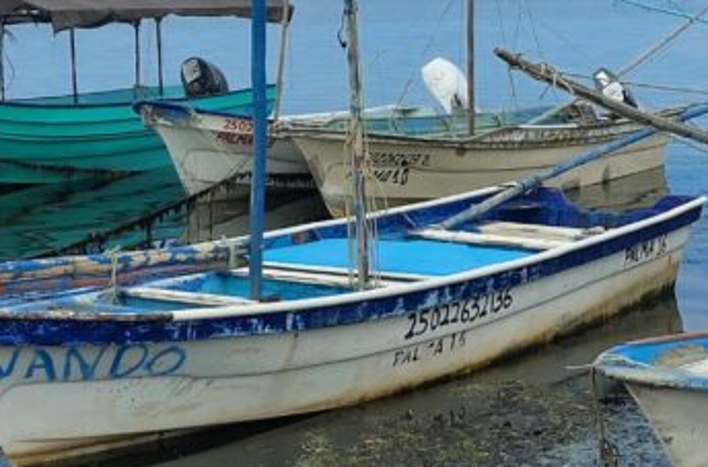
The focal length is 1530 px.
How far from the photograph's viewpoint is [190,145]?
2217 cm

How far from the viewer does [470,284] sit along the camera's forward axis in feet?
39.4

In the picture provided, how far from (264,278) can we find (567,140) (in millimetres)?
11048

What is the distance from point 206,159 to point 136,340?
1228 centimetres

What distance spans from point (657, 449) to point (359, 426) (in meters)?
2.20

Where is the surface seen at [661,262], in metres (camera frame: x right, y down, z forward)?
(3.08, 0.29, 15.19)

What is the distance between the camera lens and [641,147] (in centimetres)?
2502

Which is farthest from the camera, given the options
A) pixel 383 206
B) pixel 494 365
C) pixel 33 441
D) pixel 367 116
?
pixel 367 116

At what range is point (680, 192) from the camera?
2521 centimetres

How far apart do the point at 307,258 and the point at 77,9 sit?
12.2 metres

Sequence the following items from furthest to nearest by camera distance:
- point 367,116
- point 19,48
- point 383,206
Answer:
1. point 19,48
2. point 367,116
3. point 383,206

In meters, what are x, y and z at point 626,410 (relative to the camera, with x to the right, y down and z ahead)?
(2.07, 1.35, 11.59)

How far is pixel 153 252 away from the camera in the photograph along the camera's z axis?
12.2m

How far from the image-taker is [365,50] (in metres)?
69.5

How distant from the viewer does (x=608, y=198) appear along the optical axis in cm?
2424

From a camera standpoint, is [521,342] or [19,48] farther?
[19,48]

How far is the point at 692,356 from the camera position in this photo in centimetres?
867

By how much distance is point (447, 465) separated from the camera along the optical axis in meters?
10.4

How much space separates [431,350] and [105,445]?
277 cm

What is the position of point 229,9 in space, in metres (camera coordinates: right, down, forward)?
(-2.20, -3.99, 27.40)

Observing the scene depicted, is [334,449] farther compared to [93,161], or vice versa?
[93,161]

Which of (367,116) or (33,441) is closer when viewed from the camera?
(33,441)

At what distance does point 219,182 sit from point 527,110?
7065 millimetres
